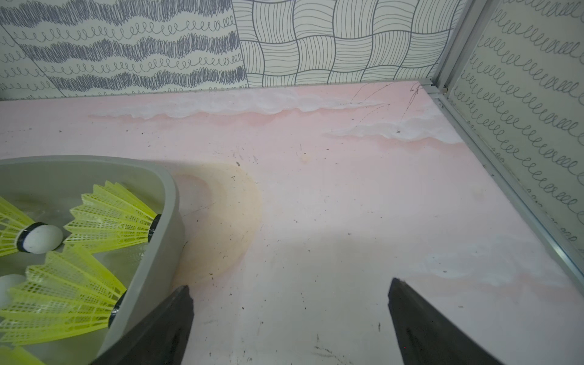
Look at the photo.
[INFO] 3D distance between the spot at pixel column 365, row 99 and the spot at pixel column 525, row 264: 10.9 in
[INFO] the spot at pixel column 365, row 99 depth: 14.1 in
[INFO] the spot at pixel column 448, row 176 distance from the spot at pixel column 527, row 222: 3.1 in
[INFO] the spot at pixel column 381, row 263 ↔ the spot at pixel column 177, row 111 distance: 14.9 in
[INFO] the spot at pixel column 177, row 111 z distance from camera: 14.3 in
